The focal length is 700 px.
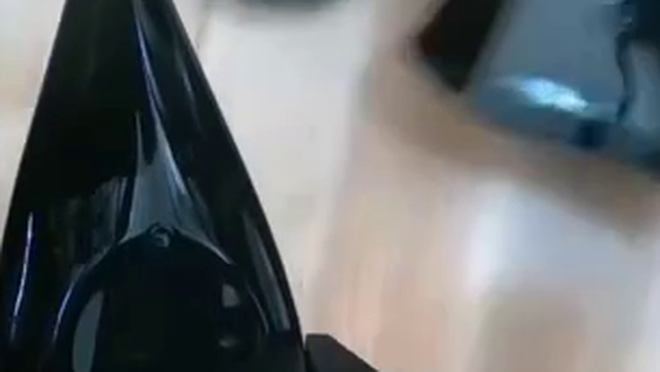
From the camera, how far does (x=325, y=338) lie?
0.341 ft

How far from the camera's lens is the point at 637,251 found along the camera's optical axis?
0.19 metres

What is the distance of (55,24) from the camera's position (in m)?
0.19

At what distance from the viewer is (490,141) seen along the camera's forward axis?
0.625 feet

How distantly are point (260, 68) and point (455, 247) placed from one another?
7.0 cm

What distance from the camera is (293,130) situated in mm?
191

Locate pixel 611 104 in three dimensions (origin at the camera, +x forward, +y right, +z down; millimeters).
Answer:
(186, 68, -20)

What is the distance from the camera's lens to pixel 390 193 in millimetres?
189

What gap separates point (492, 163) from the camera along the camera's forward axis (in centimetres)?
19.0

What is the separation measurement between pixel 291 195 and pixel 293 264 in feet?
0.06

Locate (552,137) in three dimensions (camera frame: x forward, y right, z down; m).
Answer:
(0.189, 0.055, -0.012)

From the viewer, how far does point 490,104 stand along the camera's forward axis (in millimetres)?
190

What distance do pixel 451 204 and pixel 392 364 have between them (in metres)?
0.04

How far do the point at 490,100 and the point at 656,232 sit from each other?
53 mm

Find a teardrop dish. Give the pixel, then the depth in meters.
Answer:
[148,282], 0.098 meters
